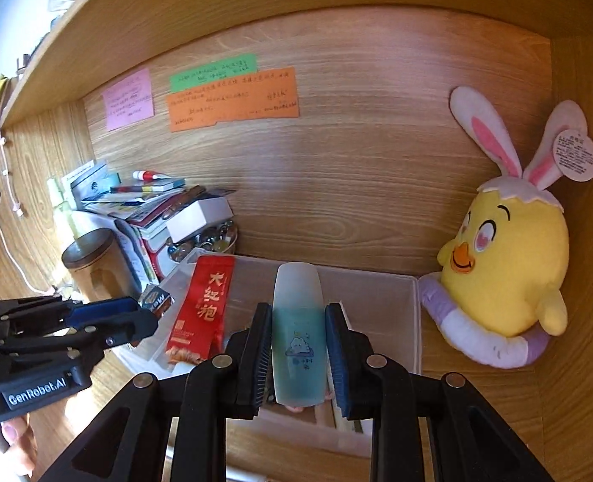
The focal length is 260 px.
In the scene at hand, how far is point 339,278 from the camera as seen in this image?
0.854ft

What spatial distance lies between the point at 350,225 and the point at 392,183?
8.2 cm

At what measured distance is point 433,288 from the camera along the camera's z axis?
21.8cm

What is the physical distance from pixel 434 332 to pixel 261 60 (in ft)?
1.25

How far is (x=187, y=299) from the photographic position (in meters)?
0.28

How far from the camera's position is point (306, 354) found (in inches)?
3.97

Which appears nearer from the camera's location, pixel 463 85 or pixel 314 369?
pixel 314 369

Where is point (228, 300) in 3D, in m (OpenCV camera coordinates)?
(-0.082, 0.072, 0.302)

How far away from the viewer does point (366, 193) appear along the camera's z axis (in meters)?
0.32

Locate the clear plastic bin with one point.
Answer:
(386, 288)

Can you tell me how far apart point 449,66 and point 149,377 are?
1.118 feet

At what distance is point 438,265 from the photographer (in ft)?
1.08

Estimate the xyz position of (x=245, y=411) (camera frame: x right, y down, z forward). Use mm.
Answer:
(-14, 47, 60)

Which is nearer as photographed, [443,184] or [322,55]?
[322,55]

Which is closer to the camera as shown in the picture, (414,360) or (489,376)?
(414,360)

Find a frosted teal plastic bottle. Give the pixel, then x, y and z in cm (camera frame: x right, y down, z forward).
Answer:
[299,331], at (0.1, 3.8, 10.5)

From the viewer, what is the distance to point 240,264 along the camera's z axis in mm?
288

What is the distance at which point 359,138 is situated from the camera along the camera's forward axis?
0.28 metres

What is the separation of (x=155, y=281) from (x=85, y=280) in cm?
12.4
